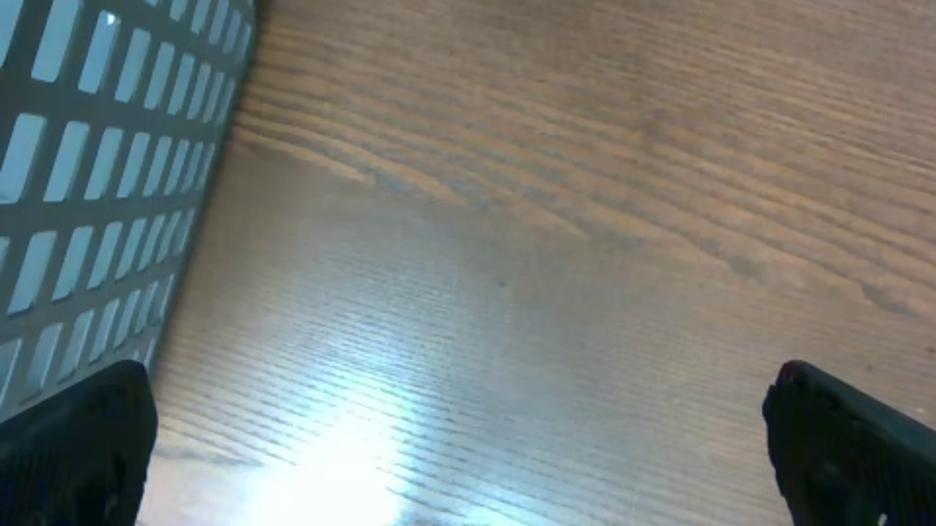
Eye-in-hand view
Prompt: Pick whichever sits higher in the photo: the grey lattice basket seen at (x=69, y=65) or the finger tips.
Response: The grey lattice basket seen at (x=69, y=65).

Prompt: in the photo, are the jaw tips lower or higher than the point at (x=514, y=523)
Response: Higher.

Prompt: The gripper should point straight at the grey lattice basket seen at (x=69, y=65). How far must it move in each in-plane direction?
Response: Left: 115 millimetres / up: 18 millimetres.

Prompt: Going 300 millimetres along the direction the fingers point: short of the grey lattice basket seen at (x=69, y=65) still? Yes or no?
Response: No.

